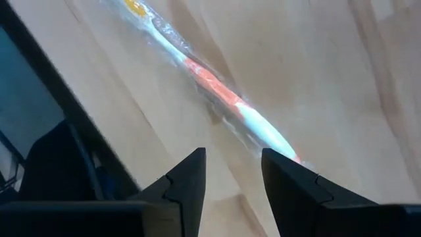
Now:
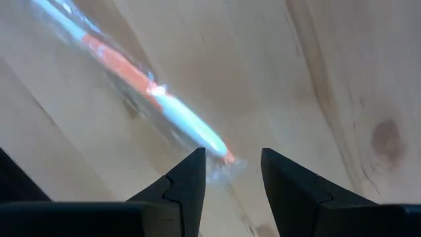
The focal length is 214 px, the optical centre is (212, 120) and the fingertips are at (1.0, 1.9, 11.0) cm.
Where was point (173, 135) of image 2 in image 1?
[250, 139]
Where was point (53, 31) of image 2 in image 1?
[163, 56]
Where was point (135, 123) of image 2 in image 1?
[216, 128]
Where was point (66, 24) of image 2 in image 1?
[174, 52]
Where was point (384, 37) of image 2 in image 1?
out of view
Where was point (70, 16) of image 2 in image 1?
[176, 45]
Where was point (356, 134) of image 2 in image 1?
out of view
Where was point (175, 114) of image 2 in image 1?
[255, 124]
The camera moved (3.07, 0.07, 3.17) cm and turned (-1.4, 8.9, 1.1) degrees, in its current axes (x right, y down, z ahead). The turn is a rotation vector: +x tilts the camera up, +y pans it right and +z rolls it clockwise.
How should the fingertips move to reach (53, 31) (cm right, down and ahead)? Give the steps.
In image 1: (163, 56)
Lens distortion: small
With the camera's turn undone = (163, 56) rotated by (1.4, -8.9, -1.1) degrees = (124, 48)
Disparity in x = 124 − 53 = 71 px
Pixels from centre = 124 − 212 = -88 px
Depth = (focal length × move right − pixels from centre × move ahead) / disparity = (214 × 3.07 − (-88) × 3.17) / 71 = (656.98 − (-278.96)) / 71 = 935.94 / 71 = 13.2 cm
Right of the camera = (x − centre x) × depth / focal length = (53 − 212) × 13.2 / 214 = -9.8 cm
Down from the camera = (y − centre y) × depth / focal length = (31 − 120) × 13.2 / 214 = -5.5 cm
Offset = (right, down, depth) − fingertips = (-9.8, -5.5, 13.2) − (1.0, 1.9, 11.0) = (-10.8, -7.4, 2.2) cm
Between the fingers? no
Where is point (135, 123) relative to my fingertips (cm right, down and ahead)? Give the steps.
In image 1: (216, 128)
Lens distortion: small
With the camera's turn undone = (216, 128) rotated by (1.4, -8.9, -1.1) degrees = (183, 123)
Disparity in x = 183 − 135 = 48 px
Pixels from centre = 183 − 212 = -29 px
Depth = (focal length × move right − pixels from centre × move ahead) / disparity = (214 × 3.07 − (-29) × 3.17) / 48 = (656.98 − (-91.93)) / 48 = 748.91 / 48 = 15.6 cm
Right of the camera = (x − centre x) × depth / focal length = (135 − 212) × 15.6 / 214 = -5.6 cm
Down from the camera = (y − centre y) × depth / focal length = (123 − 120) × 15.6 / 214 = 0.2 cm
Offset = (right, down, depth) − fingertips = (-5.6, 0.2, 15.6) − (1.0, 1.9, 11.0) = (-6.6, -1.7, 4.6) cm
Between the fingers? no
